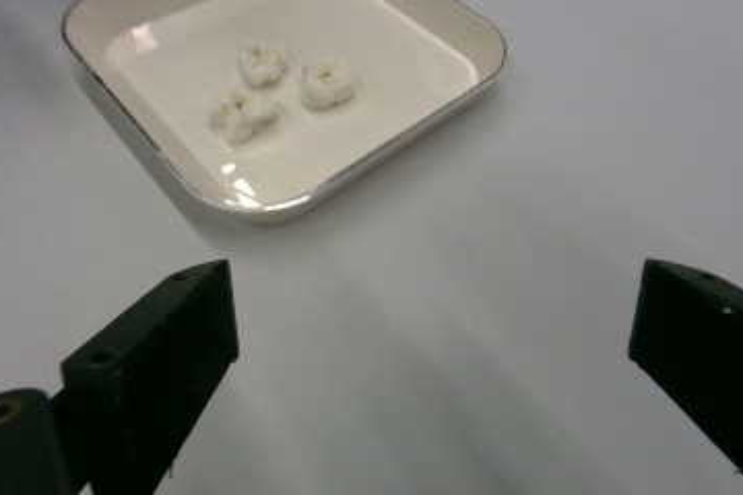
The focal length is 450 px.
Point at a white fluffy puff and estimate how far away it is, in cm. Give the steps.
Position in the image: (327, 77)
Edge pixels: (302, 84), (351, 84)
Span in the image = 351 − 302 = 49 px
Physical span ≈ 2.1 cm
Depth = focal length × physical span ÷ span in the image = 450 × 2.1 ÷ 49 = 19.3 cm
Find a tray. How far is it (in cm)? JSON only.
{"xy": [155, 46], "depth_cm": 20.6}
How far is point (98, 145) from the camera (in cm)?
17.6
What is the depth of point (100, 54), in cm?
19.7
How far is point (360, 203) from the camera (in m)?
0.169
